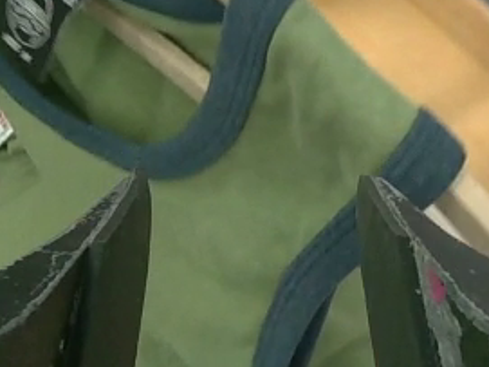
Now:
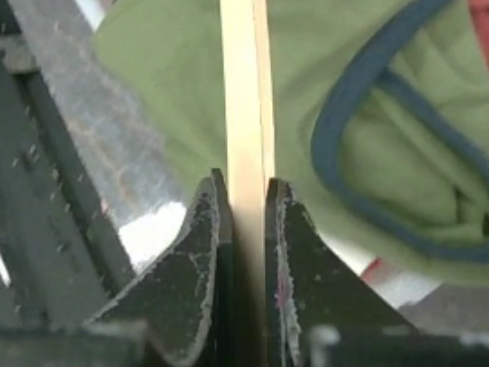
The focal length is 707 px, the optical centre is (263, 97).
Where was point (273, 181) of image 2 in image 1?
moved
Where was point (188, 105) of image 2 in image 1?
hidden
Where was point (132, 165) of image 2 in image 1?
out of view
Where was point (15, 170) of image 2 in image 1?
out of view
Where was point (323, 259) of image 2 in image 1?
on the gripper
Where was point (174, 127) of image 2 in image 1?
out of view
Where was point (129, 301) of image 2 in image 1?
on the gripper
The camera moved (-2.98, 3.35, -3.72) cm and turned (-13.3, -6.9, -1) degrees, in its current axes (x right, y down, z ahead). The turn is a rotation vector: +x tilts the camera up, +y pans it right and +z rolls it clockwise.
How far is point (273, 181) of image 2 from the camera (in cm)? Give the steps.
Match in image 1: it moved, so can't triangulate
Depth by eye ≈ 14.0 cm
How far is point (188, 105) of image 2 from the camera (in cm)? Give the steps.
Match in image 1: hidden, so can't triangulate
Depth by eye ≈ 39.1 cm
